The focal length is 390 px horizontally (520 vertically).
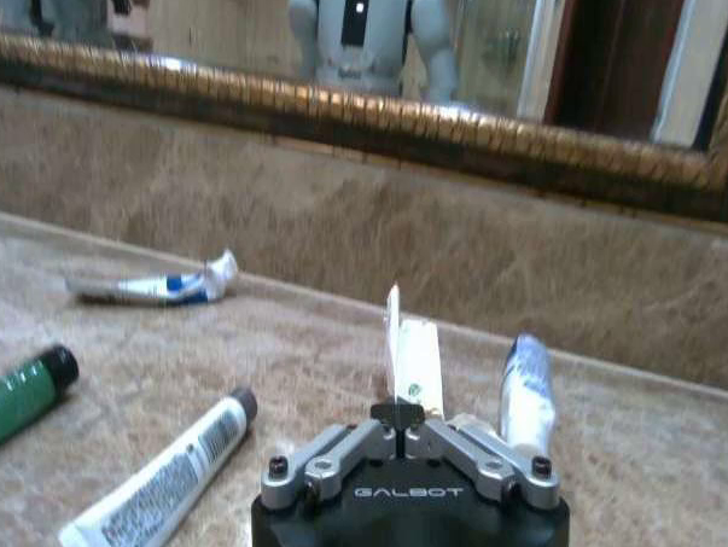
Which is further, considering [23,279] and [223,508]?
[23,279]

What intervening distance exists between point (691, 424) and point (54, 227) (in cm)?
75.6

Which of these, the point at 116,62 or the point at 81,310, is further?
the point at 116,62

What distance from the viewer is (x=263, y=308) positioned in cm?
42.7

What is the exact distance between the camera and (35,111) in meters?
0.513

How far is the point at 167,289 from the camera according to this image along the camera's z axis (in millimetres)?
403

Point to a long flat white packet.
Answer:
(415,351)

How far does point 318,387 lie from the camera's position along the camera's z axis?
0.319 meters

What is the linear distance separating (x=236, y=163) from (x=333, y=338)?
20.6cm

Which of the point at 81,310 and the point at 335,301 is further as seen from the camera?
the point at 335,301

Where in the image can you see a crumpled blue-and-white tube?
(155,285)

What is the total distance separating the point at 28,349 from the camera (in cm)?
30.7

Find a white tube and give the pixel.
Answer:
(167, 482)

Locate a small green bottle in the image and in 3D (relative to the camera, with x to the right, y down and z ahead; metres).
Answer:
(22,394), at (-0.203, 0.054, 0.236)

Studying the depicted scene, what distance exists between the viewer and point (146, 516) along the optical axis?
0.186 meters

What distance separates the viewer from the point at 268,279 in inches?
19.19

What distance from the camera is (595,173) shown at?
0.389 metres

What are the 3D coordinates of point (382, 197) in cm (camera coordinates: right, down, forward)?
(2.0, -6.4, 44.3)

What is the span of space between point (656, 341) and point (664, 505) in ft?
0.658

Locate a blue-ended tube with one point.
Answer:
(525, 378)

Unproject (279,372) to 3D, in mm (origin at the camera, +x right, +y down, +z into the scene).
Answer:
(-70, 62, 328)

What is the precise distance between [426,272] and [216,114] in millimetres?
278
